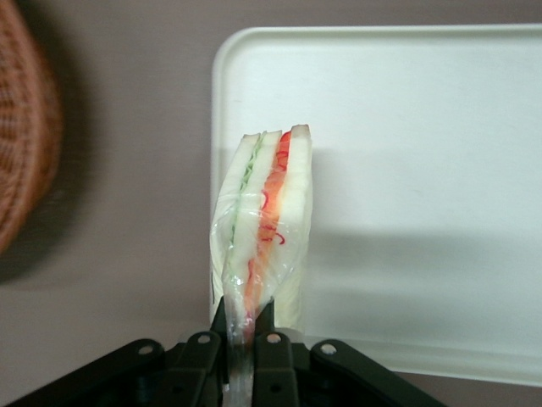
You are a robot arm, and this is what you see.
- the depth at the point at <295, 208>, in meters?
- 0.158 m
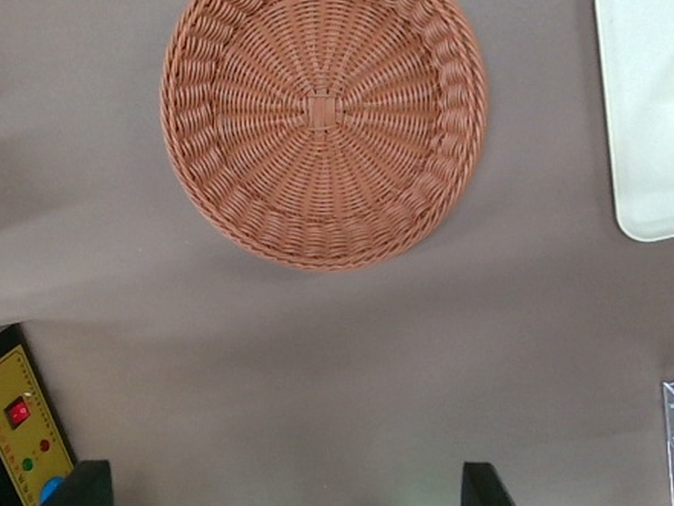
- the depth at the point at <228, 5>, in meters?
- 0.535 m
